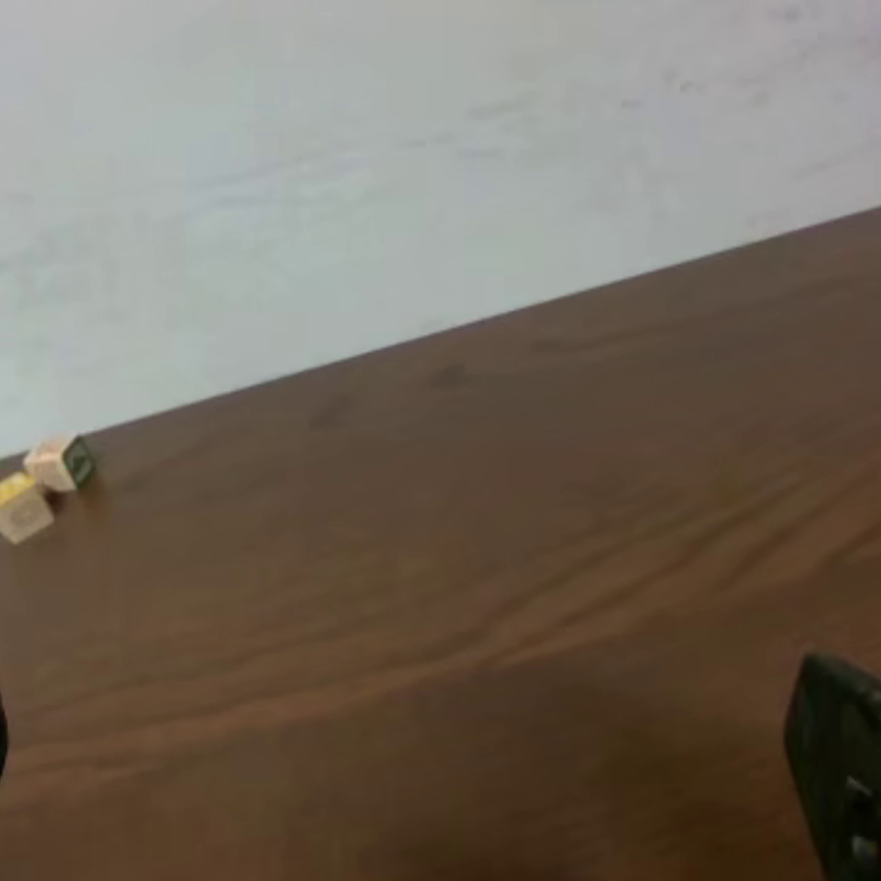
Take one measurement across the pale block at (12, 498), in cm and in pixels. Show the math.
True size ≈ 3.9 cm
Edge pixels: (1, 480), (33, 532)
Apparent size = √((33 - 1)² + (532 - 480)²) = 61 px
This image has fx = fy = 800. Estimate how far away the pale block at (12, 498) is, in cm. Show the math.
Depth = focal length · true size / apparent size = 800 · 3.9 / 61 = 51.1 cm
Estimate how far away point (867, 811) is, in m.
0.082
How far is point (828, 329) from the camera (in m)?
0.496
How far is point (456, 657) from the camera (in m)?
0.333
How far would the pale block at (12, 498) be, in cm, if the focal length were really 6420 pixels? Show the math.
Depth = focal length · true size / apparent size = 6420 · 3.9 / 61 = 410.5 cm
